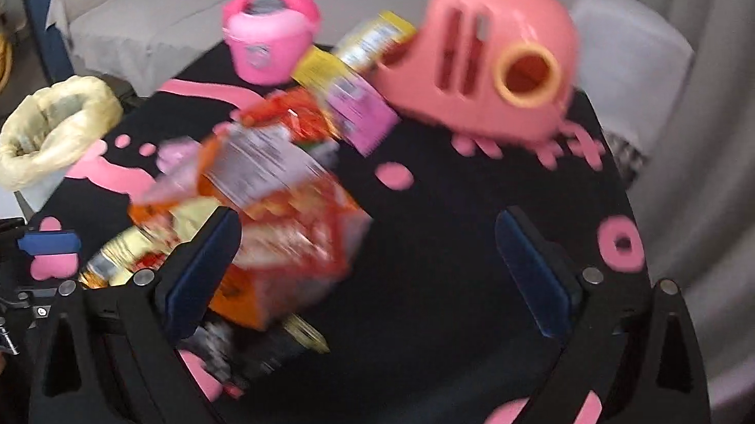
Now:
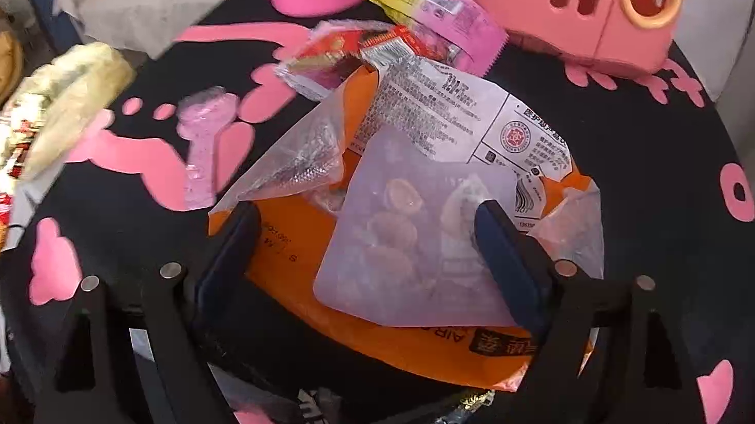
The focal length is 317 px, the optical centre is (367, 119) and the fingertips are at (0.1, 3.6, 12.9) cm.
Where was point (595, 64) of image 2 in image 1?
[482, 135]
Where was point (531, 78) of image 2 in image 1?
[419, 149]
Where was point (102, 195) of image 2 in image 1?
[97, 206]
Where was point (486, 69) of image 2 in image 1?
[377, 142]
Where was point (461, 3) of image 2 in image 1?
[361, 90]
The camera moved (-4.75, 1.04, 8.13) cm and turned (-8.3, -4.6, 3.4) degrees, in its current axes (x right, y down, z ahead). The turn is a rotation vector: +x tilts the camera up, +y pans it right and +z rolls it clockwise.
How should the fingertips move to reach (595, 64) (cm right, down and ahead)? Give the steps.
Same point in image 1: (482, 135)
Lens distortion: too large to triangulate
Depth by eye ≈ 20.0 cm
Right of the camera ≈ 18.0 cm
Down from the camera ≈ -4.3 cm
From the fingertips = (right, down, depth) − fingertips = (18.0, -4.3, 20.0) − (0.1, 3.6, 12.9) = (17.9, -7.9, 7.1) cm
Between the fingers? no
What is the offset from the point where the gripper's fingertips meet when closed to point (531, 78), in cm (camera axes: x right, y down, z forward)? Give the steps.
Same point in image 1: (419, 149)
Lens distortion: too large to triangulate
Depth by eye ≈ 21.0 cm
Right of the camera ≈ 12.1 cm
Down from the camera ≈ -3.0 cm
From the fingertips = (right, down, depth) − fingertips = (12.1, -3.0, 21.0) − (0.1, 3.6, 12.9) = (12.0, -6.6, 8.1) cm
Between the fingers? no
